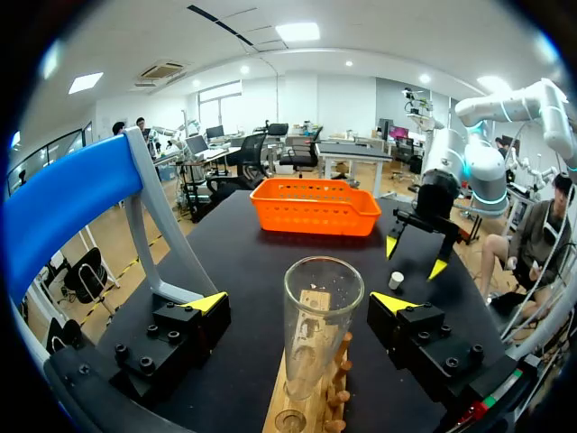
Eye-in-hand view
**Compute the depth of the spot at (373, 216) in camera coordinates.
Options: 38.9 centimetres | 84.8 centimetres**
38.9 centimetres

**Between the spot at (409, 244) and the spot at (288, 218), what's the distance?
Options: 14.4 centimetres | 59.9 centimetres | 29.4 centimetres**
29.4 centimetres

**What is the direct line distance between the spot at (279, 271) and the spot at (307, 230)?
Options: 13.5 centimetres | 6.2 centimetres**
13.5 centimetres

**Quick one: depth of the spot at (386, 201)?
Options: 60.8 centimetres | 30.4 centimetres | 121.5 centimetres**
60.8 centimetres

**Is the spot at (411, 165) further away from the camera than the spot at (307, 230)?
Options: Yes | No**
Yes

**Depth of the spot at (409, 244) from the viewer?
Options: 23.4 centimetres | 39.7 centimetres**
39.7 centimetres

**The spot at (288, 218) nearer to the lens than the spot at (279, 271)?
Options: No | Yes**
No

